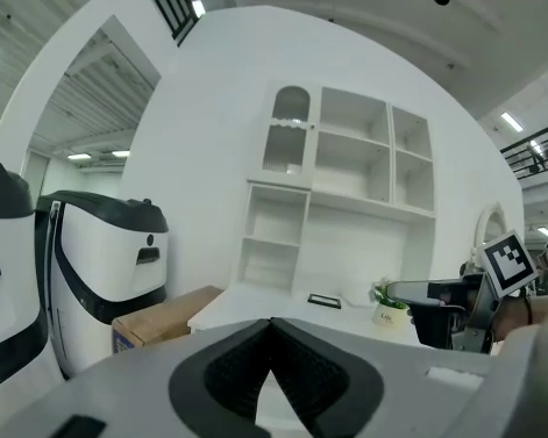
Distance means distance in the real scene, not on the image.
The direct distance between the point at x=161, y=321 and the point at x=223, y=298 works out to 241 mm.
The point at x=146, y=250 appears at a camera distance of 666 mm.
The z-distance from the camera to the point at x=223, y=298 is 617 mm.
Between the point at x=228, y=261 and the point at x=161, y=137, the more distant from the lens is the point at x=161, y=137.
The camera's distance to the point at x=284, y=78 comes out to 1152 mm.
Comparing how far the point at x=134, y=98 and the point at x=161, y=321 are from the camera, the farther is the point at x=134, y=98.
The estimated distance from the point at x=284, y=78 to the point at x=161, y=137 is 1054 mm.
